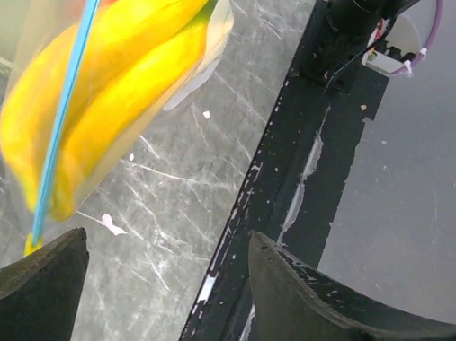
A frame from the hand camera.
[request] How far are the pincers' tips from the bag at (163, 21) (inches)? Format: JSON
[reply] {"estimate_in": 5.2}
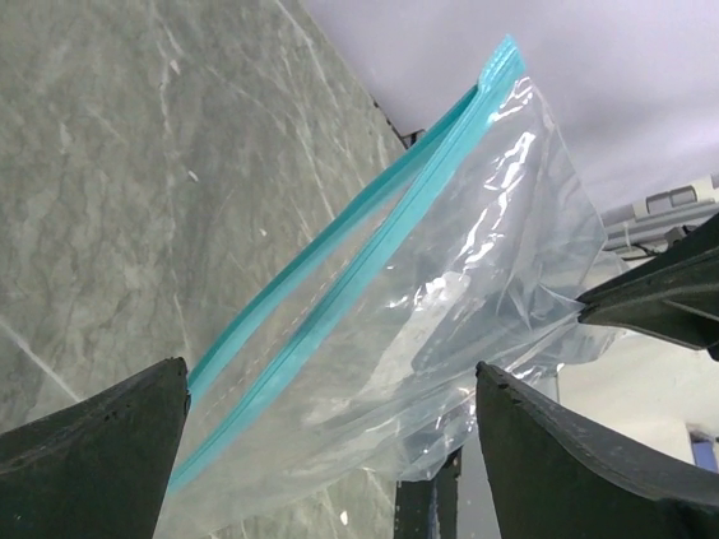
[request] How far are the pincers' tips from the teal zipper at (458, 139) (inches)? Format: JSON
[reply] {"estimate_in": 2.9}
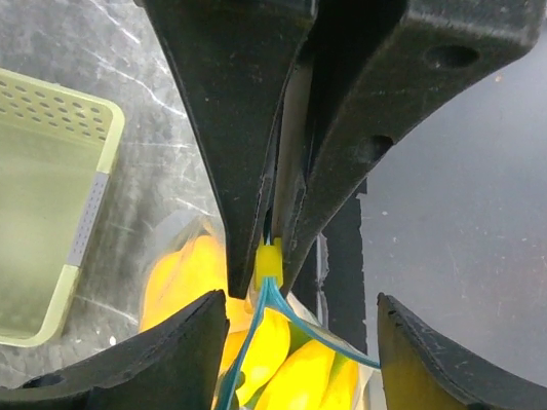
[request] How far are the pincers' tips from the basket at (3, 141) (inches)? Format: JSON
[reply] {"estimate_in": 16.4}
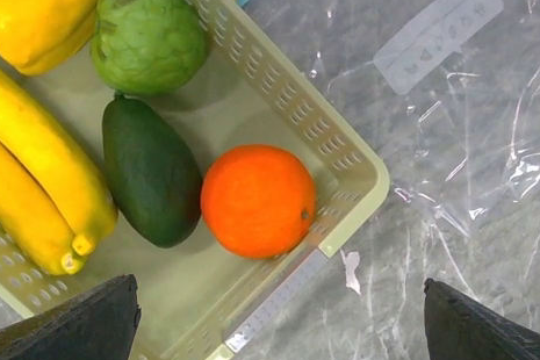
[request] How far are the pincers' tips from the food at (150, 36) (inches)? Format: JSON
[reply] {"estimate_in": 8.2}
